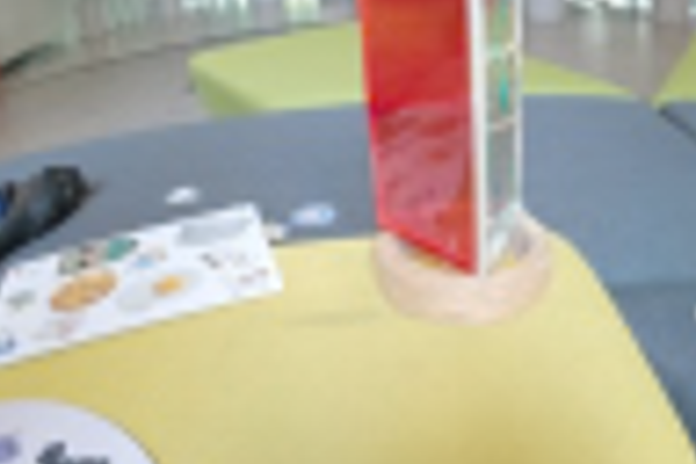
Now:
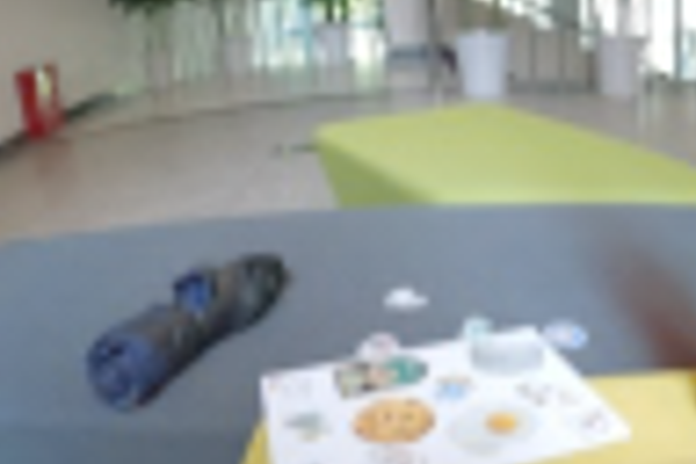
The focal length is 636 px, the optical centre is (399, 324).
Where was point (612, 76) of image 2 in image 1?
[537, 0]
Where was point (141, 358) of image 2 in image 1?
out of view
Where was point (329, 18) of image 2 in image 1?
out of view
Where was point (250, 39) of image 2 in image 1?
out of view
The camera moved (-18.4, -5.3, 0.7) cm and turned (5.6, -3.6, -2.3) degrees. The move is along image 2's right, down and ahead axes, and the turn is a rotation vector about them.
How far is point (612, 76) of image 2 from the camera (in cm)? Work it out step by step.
Match in image 1: (537, 0)
Lens distortion: too large to triangulate
Estimated depth: about 378.5 cm
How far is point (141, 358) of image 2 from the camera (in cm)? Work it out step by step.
Match in image 1: out of view, so can't triangulate
Estimated depth: about 50.0 cm
